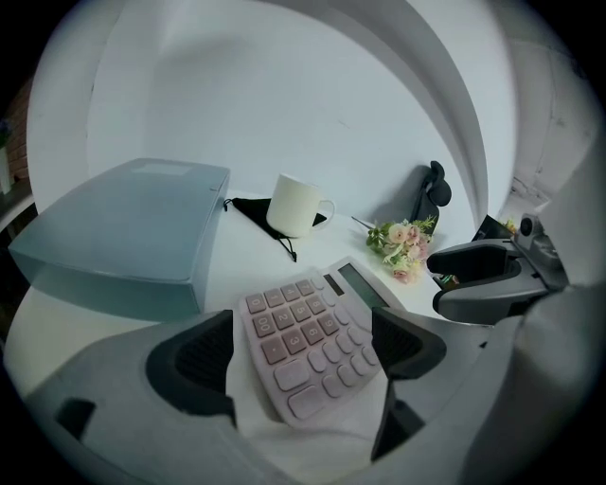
Relative to the table @ (237, 276), how far back does the point at (365, 230) sit? Tell me briefly.
=> by 0.317 m
Relative to the point at (177, 296), how far back does the point at (276, 123) sit? Tell me briefly.
=> by 0.258 m
Relative to the point at (284, 253), how far back does the point at (201, 143) sit? Tell me briefly.
=> by 0.075 m
Along the viewing direction, how far away is the point at (192, 154)? Tell me briefly.
=> Close to 0.305 m.
What is the direct line distance between the table @ (237, 276) and the point at (403, 214)? Tell me briefly.
=> About 0.856 m apart.
Need depth of the point at (403, 214) from the camera. Answer in a sentence.
=> The depth is 0.694 m.
Straight-line distance, the point at (365, 230) to the point at (177, 296)? Tell me briefly.
=> Around 0.506 m, point to point.
